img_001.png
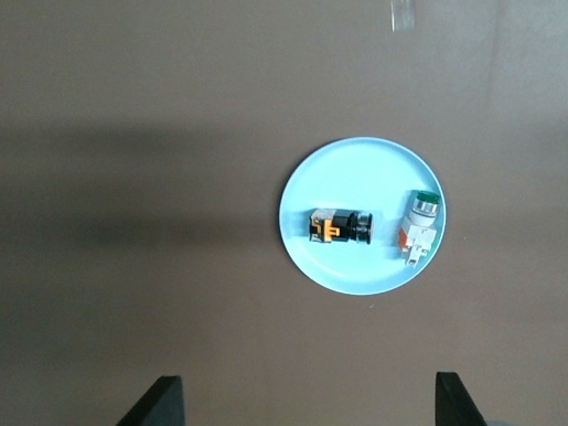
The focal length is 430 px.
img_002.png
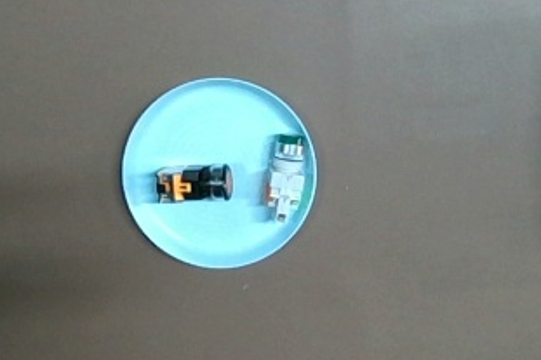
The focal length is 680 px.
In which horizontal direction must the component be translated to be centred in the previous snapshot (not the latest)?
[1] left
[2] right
1
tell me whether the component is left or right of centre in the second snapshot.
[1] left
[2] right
1
